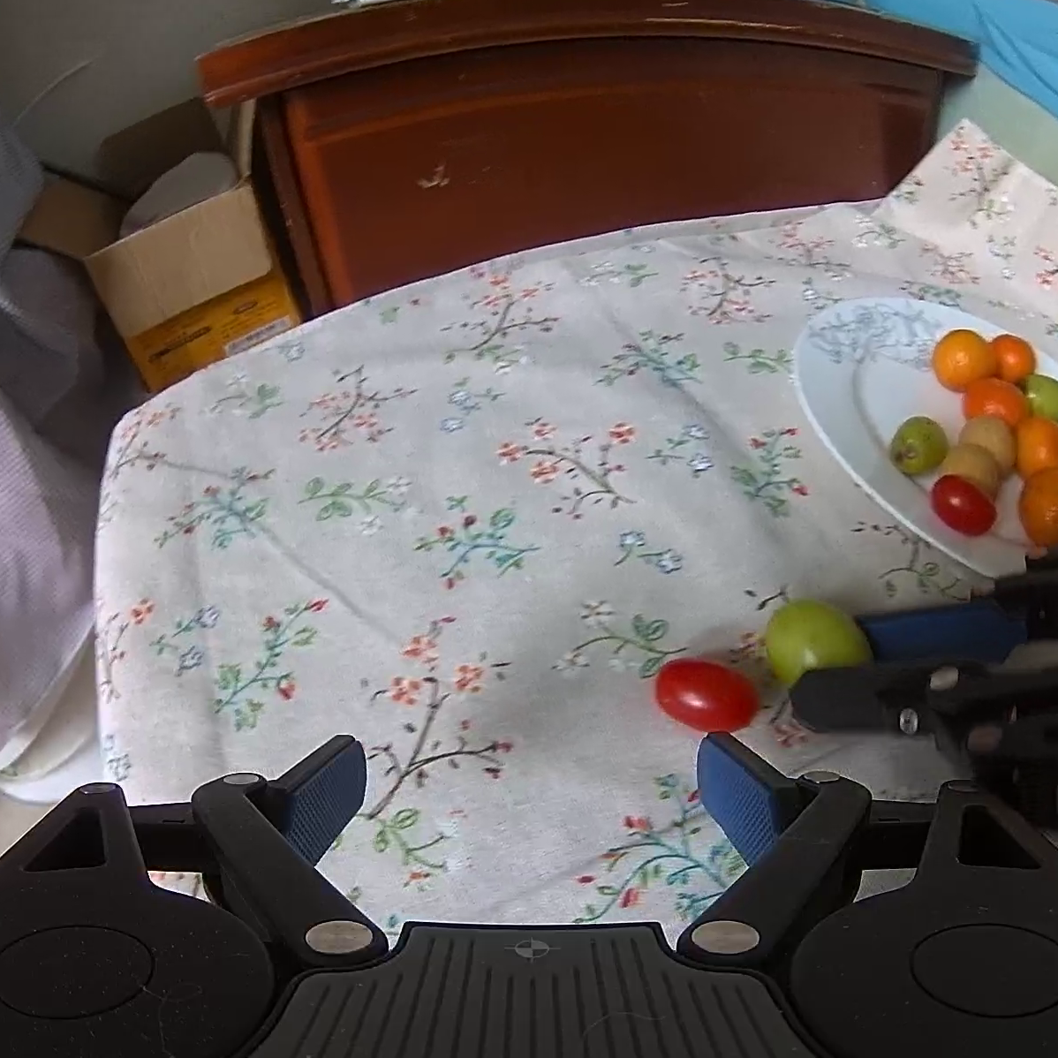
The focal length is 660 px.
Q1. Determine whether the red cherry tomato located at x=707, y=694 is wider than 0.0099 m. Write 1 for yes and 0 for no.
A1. 1

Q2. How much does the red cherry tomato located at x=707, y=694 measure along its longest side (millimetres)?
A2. approx. 31 mm

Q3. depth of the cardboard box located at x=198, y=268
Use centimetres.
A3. approx. 37 cm

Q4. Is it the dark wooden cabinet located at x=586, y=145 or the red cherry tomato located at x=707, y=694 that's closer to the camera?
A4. the red cherry tomato

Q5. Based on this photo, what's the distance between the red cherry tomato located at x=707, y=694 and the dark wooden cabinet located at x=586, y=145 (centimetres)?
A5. approx. 29 cm

